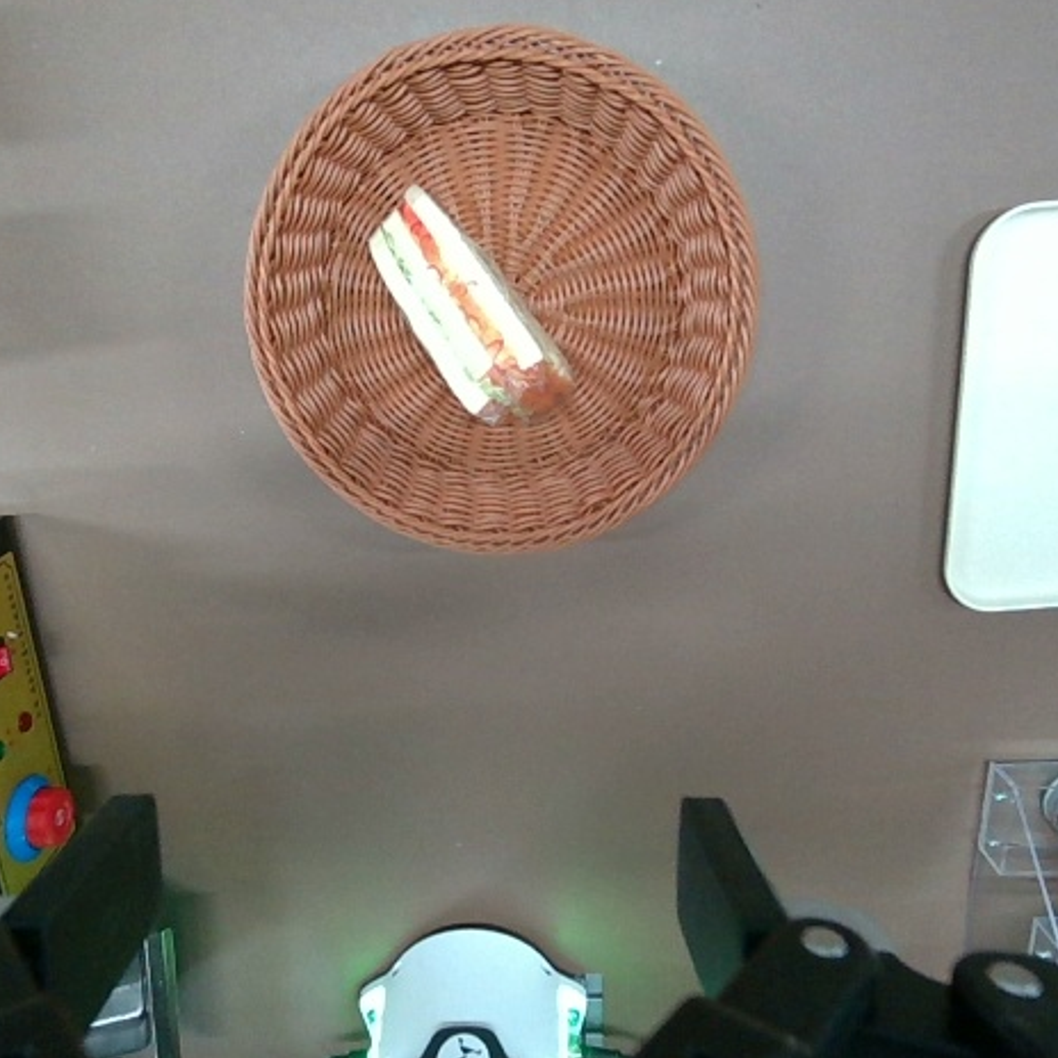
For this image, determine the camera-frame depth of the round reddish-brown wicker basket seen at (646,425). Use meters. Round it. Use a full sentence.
The estimated depth of the round reddish-brown wicker basket seen at (646,425) from the camera is 0.55 meters.

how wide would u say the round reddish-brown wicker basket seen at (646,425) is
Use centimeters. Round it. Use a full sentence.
From the image, the width of the round reddish-brown wicker basket seen at (646,425) is estimated at 29 centimeters.

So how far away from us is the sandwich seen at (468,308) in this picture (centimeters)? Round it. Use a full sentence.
Measured from the camera, the sandwich seen at (468,308) is 46 centimeters away.

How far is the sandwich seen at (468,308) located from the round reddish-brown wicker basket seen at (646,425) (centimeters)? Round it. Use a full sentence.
Measured in 3D, the distance from the sandwich seen at (468,308) to the round reddish-brown wicker basket seen at (646,425) is 15 centimeters.

